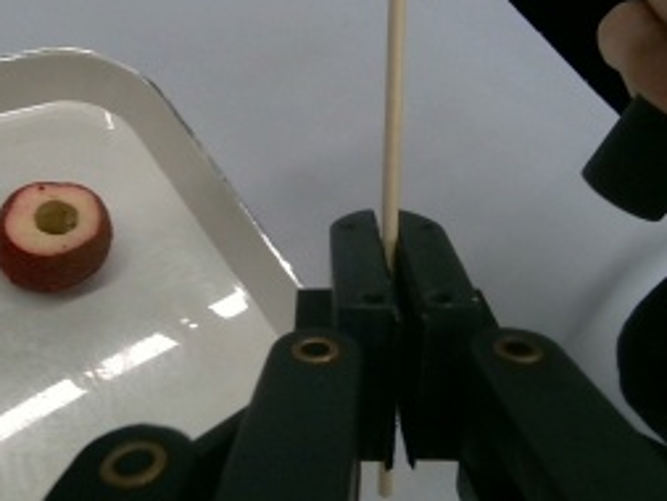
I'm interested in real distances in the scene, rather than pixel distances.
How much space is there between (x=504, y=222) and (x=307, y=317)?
217 millimetres

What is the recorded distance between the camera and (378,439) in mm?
81

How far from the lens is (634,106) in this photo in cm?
14.5

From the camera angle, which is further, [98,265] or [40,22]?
[40,22]

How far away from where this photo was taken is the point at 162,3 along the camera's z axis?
0.248 m

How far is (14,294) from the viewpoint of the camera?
157mm

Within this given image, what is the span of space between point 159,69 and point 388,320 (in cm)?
18.7

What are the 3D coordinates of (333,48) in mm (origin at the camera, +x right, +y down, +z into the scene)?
(0, -104, 291)

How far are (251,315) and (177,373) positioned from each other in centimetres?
3.2

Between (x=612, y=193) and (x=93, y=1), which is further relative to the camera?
(x=93, y=1)

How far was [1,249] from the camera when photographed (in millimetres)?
146

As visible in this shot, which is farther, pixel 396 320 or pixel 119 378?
pixel 119 378

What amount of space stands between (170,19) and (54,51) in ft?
0.245

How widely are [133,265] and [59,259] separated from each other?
1.21 inches

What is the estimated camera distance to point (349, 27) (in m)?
0.308

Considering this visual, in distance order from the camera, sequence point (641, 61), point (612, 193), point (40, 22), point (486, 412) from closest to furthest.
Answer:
point (486, 412)
point (641, 61)
point (612, 193)
point (40, 22)

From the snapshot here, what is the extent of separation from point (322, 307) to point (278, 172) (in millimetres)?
148

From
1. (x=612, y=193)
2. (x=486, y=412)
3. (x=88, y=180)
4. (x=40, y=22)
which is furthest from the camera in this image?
(x=40, y=22)

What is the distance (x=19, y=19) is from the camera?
20.7 cm

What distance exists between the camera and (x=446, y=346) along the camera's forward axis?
0.252 ft

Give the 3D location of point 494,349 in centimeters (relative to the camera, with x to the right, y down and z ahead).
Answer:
(2.0, 1.2, 7.1)

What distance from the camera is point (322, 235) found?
22.5 cm

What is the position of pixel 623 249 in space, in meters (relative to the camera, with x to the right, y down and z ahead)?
(0.161, -0.001, 0.321)
